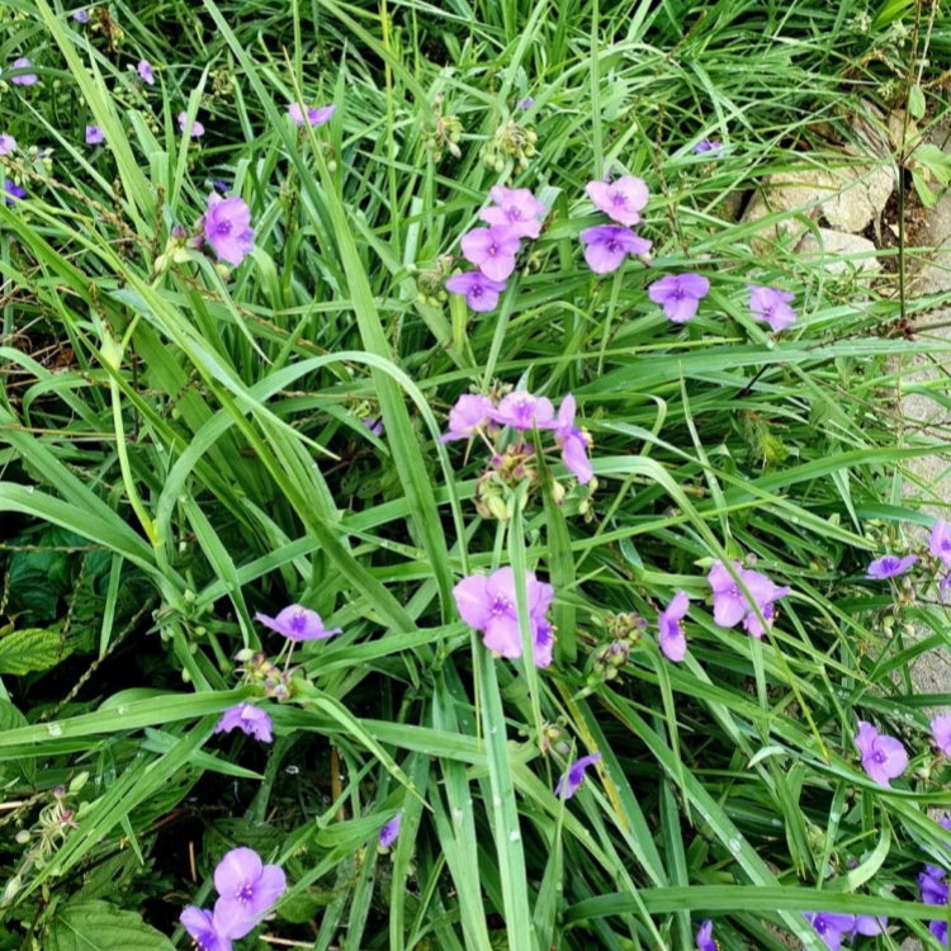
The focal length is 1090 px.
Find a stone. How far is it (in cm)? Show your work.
Position in the image: (840, 252)
Edges: (799, 244), (880, 264)
Size in pixels = sqrt((880 - 799)^2 + (264 - 244)^2) = 83 px
Actual size ≈ 9.5 cm
Distance from the camera = focal length * actual size / size in pixels = 1090 * 9.5 / 83 = 124.8 cm
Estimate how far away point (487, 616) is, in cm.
68.5
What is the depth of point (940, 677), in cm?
105.9
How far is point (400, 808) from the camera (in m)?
0.751
